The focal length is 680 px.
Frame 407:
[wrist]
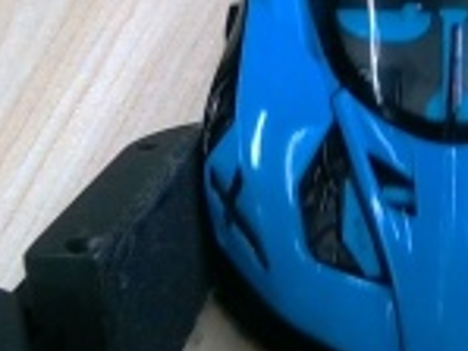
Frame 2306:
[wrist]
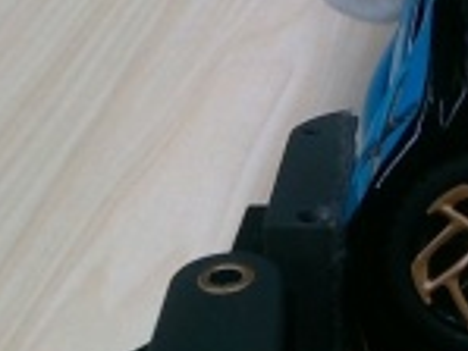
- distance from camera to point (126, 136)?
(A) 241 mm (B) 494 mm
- A
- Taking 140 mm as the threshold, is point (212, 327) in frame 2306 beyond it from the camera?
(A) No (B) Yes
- A
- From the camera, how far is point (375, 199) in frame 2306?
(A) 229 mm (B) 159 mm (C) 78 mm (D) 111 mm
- C
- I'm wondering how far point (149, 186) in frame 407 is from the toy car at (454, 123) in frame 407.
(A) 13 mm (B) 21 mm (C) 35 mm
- C
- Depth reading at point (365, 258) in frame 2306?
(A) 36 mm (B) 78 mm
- B
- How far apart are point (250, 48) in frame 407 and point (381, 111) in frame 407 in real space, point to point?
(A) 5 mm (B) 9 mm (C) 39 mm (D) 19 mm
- D
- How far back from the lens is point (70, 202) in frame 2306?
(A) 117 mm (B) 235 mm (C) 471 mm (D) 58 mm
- B
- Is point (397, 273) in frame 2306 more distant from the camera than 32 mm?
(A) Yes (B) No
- A
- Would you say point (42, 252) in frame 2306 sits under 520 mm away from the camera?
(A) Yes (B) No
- A
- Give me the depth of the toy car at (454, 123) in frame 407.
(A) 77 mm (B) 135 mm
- A
